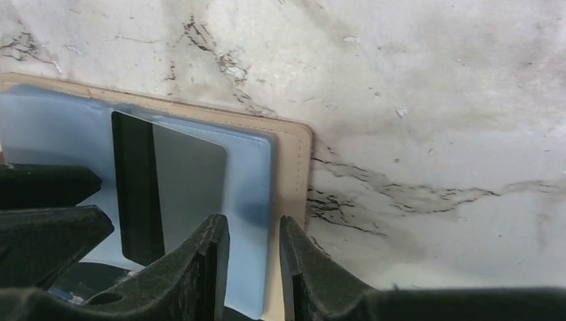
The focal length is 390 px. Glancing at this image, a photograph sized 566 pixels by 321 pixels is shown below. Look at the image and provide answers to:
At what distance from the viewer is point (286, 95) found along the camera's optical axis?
138 millimetres

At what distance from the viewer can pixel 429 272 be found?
14.9 centimetres

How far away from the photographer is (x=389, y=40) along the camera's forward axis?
118 mm

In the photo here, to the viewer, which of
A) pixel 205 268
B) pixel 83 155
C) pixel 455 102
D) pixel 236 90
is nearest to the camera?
pixel 205 268

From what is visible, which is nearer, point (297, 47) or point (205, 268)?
point (205, 268)

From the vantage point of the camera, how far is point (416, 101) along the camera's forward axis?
0.405 ft

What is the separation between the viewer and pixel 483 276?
0.466ft

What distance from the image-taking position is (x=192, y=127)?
0.149 m

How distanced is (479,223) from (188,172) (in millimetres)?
111

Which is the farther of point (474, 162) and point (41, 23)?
point (41, 23)

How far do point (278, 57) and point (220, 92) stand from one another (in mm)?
28

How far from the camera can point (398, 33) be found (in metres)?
0.117

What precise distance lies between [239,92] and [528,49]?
9.0cm

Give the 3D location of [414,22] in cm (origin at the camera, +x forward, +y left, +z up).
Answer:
(11.4, -3.8, 4.0)

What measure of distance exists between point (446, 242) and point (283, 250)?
0.063 metres

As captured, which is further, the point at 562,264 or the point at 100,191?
the point at 100,191

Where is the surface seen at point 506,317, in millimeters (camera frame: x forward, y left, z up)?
(32, -19, -13)

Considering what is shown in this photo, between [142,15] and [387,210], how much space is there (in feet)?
0.383

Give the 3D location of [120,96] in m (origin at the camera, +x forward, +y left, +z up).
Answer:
(0.164, 0.070, 0.027)

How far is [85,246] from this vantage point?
0.151 meters

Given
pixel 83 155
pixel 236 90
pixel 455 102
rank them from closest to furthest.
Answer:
pixel 455 102 < pixel 236 90 < pixel 83 155

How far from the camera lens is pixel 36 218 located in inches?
5.37
